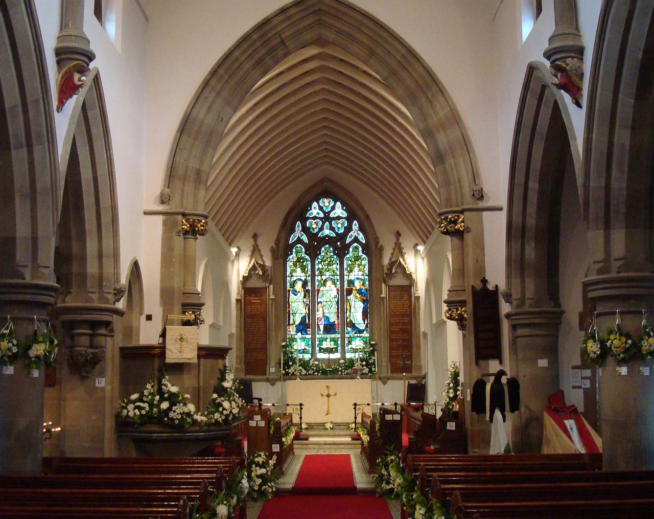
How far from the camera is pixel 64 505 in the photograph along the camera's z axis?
4.95m

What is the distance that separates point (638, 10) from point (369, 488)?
670 centimetres

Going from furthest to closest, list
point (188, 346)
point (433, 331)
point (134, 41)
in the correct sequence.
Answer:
point (433, 331) > point (134, 41) > point (188, 346)

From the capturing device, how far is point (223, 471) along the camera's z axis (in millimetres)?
6074

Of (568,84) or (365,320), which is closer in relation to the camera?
(568,84)

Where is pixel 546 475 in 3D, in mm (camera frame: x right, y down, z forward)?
(1674, 1641, 6055)

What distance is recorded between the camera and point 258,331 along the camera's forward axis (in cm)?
1958

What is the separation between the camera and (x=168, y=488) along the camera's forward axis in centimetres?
559

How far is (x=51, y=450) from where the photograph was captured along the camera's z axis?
9078 millimetres

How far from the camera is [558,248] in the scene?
10078 millimetres

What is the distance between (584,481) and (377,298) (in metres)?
13.9

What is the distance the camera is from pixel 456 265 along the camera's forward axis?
1077 cm

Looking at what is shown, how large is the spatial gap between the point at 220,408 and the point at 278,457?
2824 millimetres

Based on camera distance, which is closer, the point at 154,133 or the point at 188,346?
the point at 188,346

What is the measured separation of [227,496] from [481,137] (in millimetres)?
6717

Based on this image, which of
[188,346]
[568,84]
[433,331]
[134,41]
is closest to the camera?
[568,84]

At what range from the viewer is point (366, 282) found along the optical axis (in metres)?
20.3

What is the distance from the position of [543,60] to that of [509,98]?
1643 mm

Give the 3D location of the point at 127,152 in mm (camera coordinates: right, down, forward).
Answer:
(-2582, -1385, 10320)

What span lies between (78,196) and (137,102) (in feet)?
7.26

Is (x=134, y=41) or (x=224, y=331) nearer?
(x=134, y=41)

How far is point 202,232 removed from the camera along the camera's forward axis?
11.1 metres

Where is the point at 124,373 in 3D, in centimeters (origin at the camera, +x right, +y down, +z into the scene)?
(-240, 135, 944)
